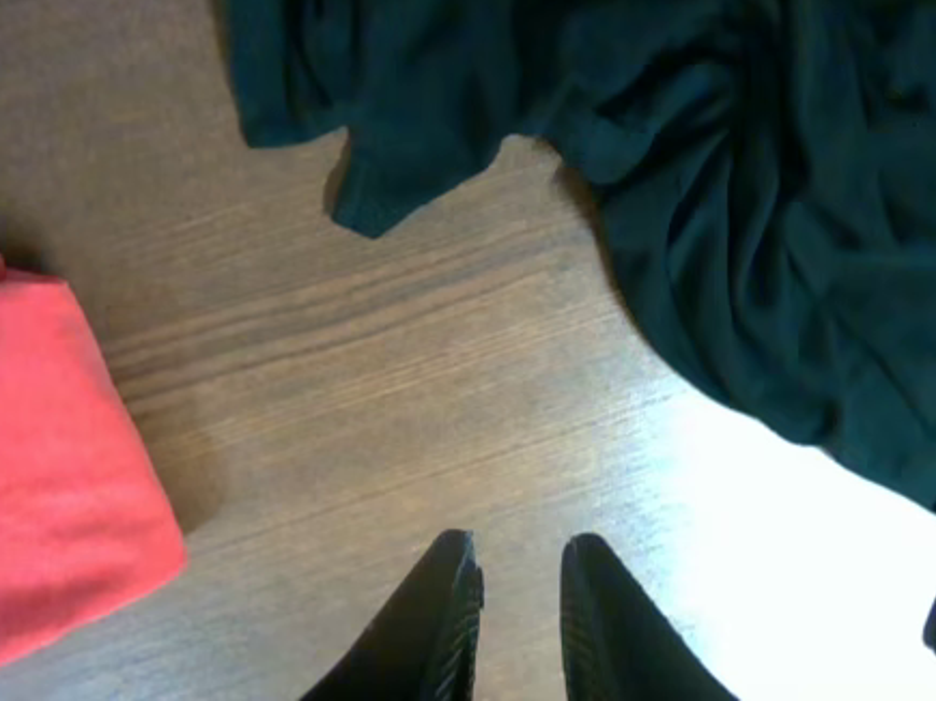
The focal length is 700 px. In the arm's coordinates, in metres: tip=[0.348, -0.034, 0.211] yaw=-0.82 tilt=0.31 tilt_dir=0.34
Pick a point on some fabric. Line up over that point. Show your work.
Fabric: pixel (9, 536)
Going straight down, the gripper lands at: (456, 321)
Error right in the image ≈ -0.169 m
Error up in the image ≈ -0.073 m
Image right, in the arm's axes = (cos(yaw), sin(yaw)) = (cos(-0.82), sin(-0.82)) = (0.682, -0.731)
Image up, in the arm's axes = (-sin(yaw), cos(yaw)) = (0.731, 0.682)
Move = error right × image right + error up × image up = -0.169 × (0.682, -0.731) + (-0.073) × (0.731, 0.682) = (-0.169, 0.074) m
Target = tip + move = (0.348, -0.034) + (-0.169, 0.074) = (0.179, 0.040) m
Distance to move = √((-0.169)² + 0.074²) = 0.184 m
Lined up already (within 0.02 m)? 0.184 ≥ 0.02, so no
